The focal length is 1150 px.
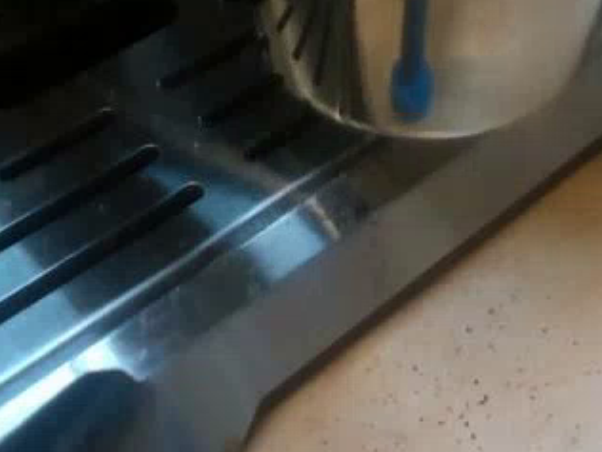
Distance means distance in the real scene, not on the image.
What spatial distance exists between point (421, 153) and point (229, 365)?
6.4 centimetres

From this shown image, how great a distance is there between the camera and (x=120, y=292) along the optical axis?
0.778 feet

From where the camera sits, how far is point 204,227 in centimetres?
24.7

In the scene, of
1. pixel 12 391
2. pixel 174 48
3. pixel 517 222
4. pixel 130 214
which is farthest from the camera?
pixel 517 222

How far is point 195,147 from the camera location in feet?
0.856

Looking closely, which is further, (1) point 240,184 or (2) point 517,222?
(2) point 517,222

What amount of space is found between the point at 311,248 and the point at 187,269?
2.6 cm

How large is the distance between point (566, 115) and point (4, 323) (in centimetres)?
14.1

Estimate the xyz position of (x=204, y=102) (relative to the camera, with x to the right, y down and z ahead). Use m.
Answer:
(-0.022, -0.029, 0.269)

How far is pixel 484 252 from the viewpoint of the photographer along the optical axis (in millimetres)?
310

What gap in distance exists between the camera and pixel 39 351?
0.227 m

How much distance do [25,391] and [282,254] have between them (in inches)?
2.26

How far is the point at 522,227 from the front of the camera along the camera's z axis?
1.032 ft

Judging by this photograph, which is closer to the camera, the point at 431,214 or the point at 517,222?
the point at 431,214

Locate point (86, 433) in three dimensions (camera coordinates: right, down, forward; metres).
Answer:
(-0.018, 0.018, 0.103)

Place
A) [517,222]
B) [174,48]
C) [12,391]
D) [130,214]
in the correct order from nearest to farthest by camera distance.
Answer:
1. [12,391]
2. [130,214]
3. [174,48]
4. [517,222]

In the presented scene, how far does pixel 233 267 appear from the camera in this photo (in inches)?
9.57

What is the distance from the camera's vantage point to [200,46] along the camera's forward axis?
0.921ft

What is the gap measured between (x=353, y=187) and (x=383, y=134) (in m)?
0.015

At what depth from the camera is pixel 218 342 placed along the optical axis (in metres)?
0.239

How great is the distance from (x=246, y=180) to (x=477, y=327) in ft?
0.255

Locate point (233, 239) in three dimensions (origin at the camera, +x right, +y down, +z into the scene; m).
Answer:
(-0.014, 0.003, 0.246)

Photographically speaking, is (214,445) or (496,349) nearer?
(214,445)
